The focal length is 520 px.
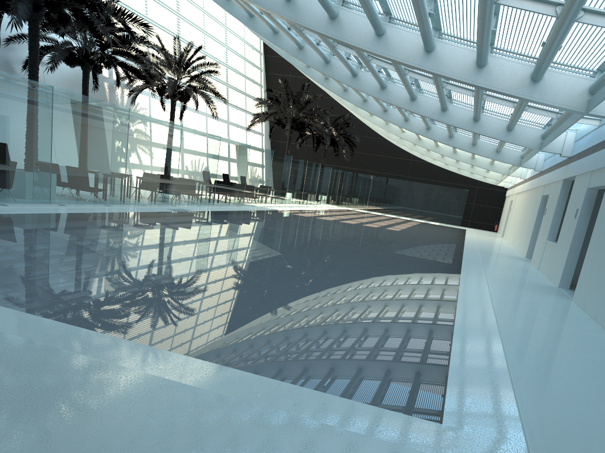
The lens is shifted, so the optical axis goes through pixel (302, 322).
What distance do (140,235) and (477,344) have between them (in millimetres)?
6959

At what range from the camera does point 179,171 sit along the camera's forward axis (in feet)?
57.2

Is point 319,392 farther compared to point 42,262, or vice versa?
point 42,262

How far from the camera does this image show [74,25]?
17.4 m

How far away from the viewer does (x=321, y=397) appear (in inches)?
148

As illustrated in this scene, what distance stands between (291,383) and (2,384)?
6.34 ft

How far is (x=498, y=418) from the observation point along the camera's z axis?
386cm

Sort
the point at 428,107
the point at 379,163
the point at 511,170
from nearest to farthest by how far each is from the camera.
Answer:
the point at 428,107, the point at 511,170, the point at 379,163

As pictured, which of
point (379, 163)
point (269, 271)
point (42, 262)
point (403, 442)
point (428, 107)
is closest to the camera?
point (403, 442)

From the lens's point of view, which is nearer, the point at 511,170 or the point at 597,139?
the point at 597,139

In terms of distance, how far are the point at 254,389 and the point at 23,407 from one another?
1.47m

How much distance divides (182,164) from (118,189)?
11.5 ft

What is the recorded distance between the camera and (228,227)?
45.1ft

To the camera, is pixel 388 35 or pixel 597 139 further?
pixel 597 139

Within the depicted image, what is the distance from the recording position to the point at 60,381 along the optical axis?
3.28m

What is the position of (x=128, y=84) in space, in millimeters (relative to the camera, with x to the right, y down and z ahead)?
(-7481, -10230, 22146)

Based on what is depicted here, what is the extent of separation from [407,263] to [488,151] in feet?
35.4

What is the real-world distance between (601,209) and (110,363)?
9.51m

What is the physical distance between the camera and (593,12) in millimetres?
6010

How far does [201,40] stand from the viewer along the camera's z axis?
31.0 m

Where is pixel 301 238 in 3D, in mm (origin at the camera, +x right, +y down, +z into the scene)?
(-24, -2276, 13996)

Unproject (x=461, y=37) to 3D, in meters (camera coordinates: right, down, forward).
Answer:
(2.81, -5.03, 9.09)

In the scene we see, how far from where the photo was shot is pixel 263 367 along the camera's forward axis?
4.19 m
